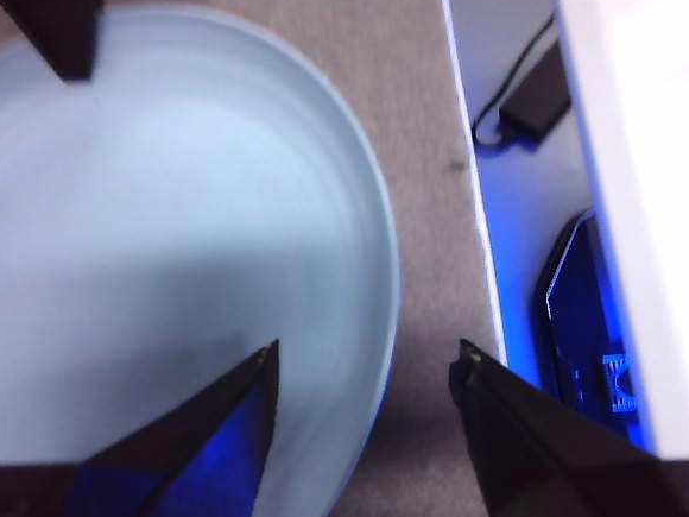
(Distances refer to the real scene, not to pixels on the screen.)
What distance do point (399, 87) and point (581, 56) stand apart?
0.285 feet

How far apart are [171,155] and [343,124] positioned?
6.9 cm

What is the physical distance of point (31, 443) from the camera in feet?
0.651

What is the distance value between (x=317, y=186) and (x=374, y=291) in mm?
47

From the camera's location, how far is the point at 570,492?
0.245 feet

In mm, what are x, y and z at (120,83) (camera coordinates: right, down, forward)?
(-82, -64, 202)

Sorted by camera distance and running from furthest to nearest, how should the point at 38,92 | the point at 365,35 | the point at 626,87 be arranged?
the point at 365,35
the point at 626,87
the point at 38,92

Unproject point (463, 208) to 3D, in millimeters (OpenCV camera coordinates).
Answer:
(56, -23, 251)

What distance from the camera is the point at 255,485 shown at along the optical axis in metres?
0.113

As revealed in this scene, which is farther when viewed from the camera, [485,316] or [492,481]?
[485,316]

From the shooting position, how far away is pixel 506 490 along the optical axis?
0.099m

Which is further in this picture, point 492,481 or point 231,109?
point 231,109

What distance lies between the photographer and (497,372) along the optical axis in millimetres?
110

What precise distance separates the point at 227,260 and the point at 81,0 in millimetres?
100

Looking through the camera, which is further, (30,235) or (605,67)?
(605,67)

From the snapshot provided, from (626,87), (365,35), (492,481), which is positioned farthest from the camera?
(365,35)

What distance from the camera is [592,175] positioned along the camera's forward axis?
237mm

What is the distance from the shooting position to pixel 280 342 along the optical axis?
0.647ft

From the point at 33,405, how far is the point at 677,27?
307 mm

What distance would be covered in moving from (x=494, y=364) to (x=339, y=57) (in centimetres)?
22.1

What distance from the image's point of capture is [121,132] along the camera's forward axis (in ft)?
0.691

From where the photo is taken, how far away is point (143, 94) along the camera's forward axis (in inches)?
8.05

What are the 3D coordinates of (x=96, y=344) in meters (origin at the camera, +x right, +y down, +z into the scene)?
(-0.094, 0.033, 0.212)
